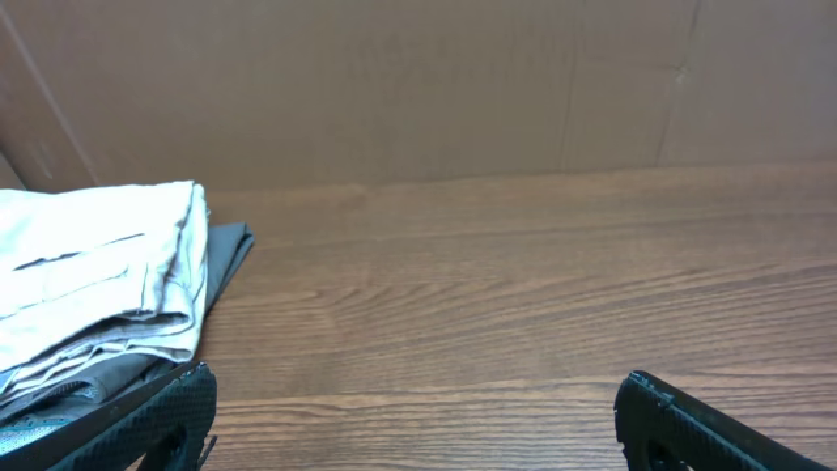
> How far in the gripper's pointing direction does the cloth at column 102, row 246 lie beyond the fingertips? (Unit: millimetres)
242 millimetres.
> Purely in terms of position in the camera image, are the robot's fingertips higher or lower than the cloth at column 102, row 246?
Lower.
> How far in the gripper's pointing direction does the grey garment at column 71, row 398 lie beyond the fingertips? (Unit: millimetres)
121 millimetres.
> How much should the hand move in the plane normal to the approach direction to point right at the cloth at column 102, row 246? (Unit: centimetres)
Left 26.6 centimetres; down 9.1 centimetres.
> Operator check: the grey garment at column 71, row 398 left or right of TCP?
Left.
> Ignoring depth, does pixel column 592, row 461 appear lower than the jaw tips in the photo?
Yes.
